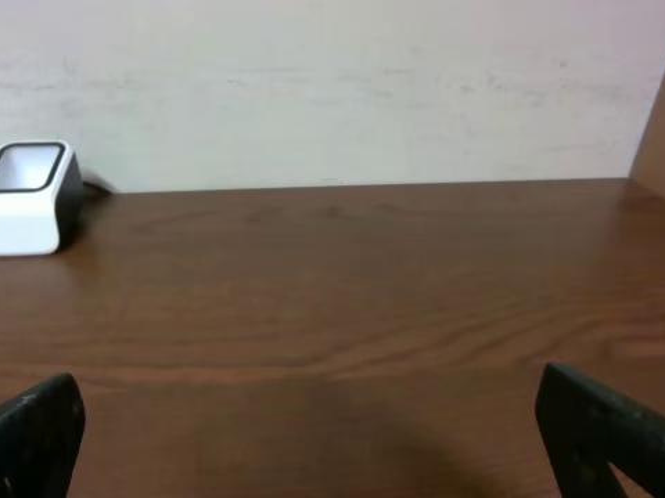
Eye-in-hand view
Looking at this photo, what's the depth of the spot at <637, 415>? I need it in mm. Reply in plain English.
The z-distance from the camera to the spot at <637, 415> is 75 mm.
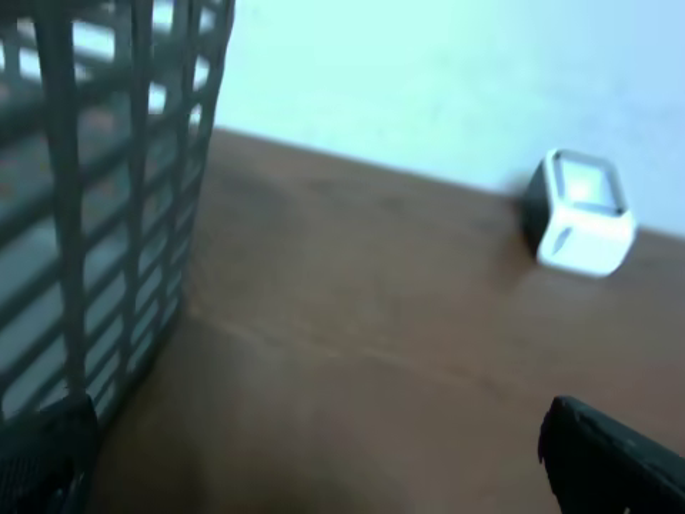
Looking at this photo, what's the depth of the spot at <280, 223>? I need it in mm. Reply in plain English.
The z-distance from the camera to the spot at <280, 223> is 444 mm.
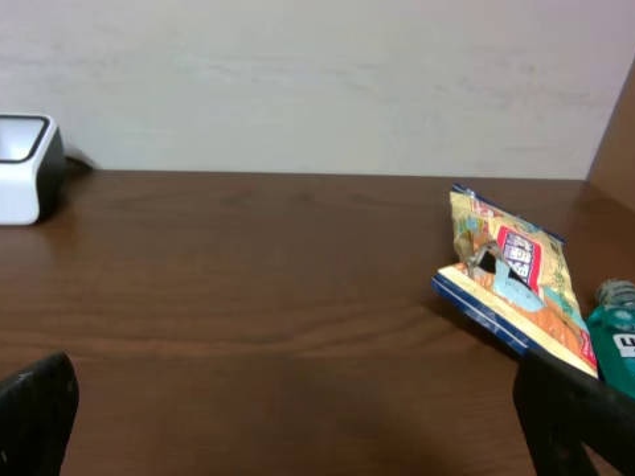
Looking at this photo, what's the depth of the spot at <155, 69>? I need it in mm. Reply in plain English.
The z-distance from the camera to the spot at <155, 69> is 508 mm.
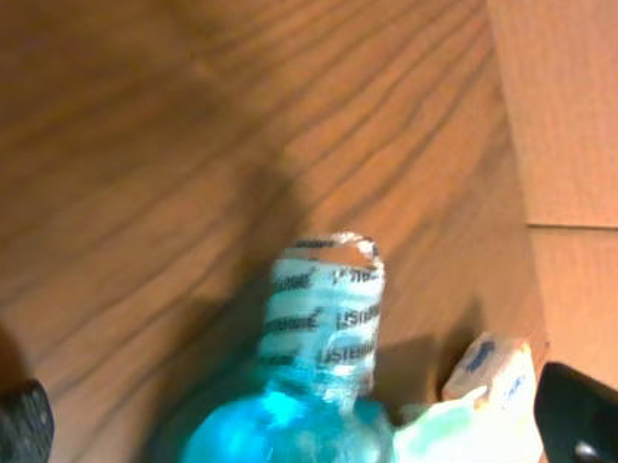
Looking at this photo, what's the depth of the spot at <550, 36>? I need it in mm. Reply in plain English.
The z-distance from the camera to the spot at <550, 36> is 253 mm.
